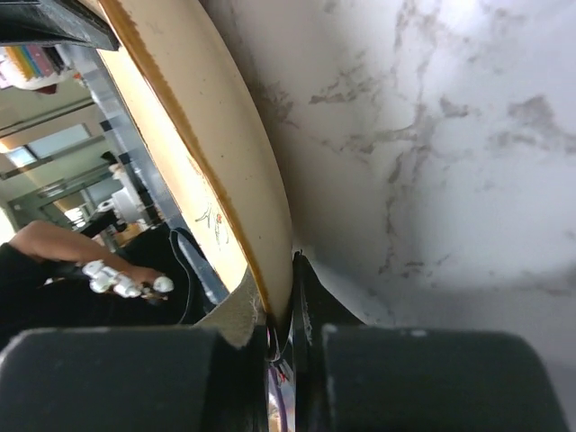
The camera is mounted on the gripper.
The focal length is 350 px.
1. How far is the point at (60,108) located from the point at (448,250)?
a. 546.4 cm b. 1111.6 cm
a
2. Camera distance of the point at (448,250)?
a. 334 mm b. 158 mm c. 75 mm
c
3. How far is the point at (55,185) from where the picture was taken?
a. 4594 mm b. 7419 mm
a
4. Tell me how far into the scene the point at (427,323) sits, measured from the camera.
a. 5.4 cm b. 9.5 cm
b
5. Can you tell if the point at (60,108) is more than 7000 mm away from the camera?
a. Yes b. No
b
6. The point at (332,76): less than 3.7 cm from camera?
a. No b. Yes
a
